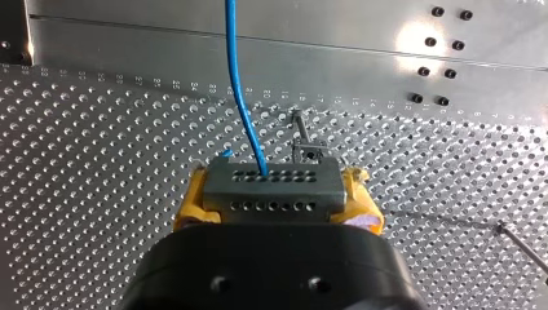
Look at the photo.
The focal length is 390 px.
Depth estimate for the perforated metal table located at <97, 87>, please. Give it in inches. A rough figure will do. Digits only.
17
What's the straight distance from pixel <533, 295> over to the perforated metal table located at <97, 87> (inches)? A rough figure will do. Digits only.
25
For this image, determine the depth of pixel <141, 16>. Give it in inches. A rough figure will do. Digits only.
16
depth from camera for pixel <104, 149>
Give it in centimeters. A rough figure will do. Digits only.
45
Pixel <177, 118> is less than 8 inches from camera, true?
no
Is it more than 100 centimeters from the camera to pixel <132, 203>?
no
